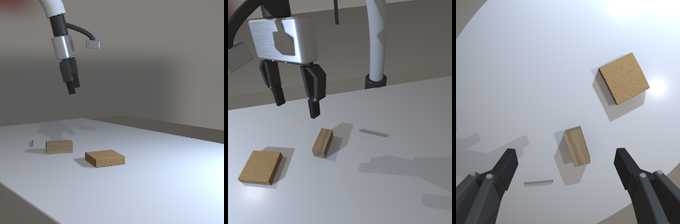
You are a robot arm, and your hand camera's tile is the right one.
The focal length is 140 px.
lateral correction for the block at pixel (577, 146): right
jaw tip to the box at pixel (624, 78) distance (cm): 21.7
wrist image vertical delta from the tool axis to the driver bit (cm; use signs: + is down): 20.2
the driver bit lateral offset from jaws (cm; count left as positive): 7.0
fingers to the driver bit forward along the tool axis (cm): 16.1
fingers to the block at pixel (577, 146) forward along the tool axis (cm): 14.4
